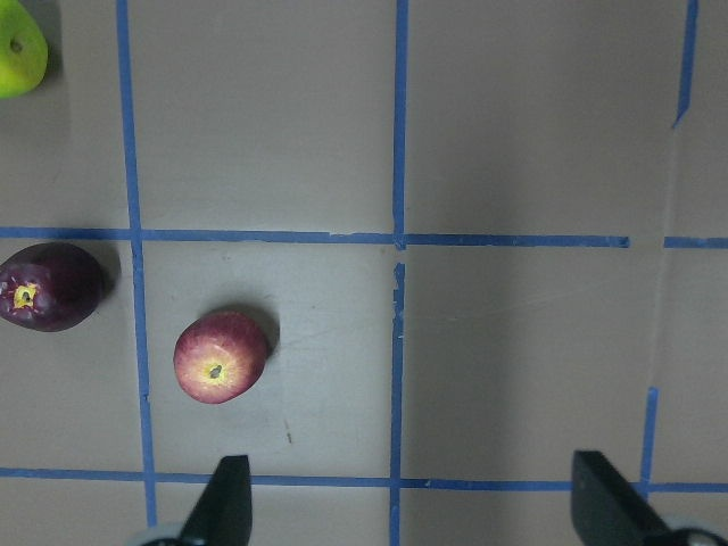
In the wrist cam view, is the dark purple-maroon apple at (51, 281) up or down from where the gripper points, and by how much (centimetres)?
Just 2.3 cm up.
How far apart are the jaw tips and the red apple at (221, 352) (centimetres)?
About 30.5 cm straight-line.
Would the gripper still be short of the dark purple-maroon apple at (51, 281) after advancing 16 cm in the direction it points? True or false?
true
Tell me the sideways offset of the dark purple-maroon apple at (51, 281) relative to the end effector. Use centimetres.
My estimate is 26.5 cm to the left.
